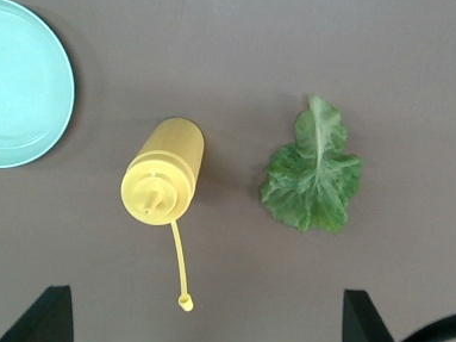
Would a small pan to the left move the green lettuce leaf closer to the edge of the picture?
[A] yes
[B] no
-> A
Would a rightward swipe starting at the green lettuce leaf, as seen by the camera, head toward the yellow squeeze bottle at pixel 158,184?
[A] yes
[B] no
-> B
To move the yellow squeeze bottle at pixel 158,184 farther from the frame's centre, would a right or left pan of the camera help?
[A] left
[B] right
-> B
